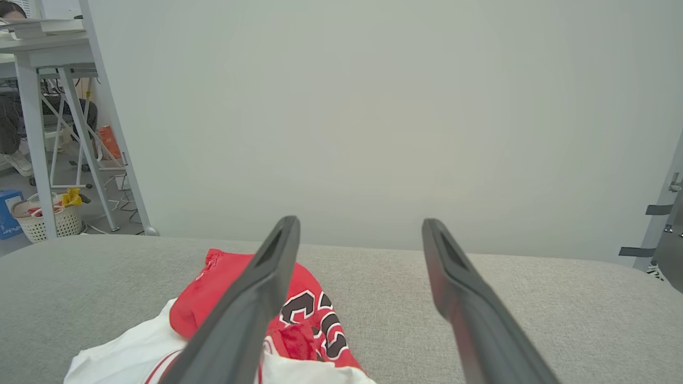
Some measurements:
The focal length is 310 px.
1. Find the distance between pixel (592, 303) and the camera. Reply in plain English.
Roughly 34.8 cm.
2. If I'm looking through this camera, how far away is pixel (335, 60)? Reply in plain English.
It's roughly 59.6 cm from the lens.
3. Give an estimate of the distance between pixel (304, 120) and pixel (360, 52). Reply in plain English.
That's roughly 17.5 cm.
4. Depth difference? pixel (52, 95) vs. pixel (304, 120). Reply in plain English.
Approximately 146.1 cm.
5. the camera and pixel (409, 296) less than 60 cm apart?
yes
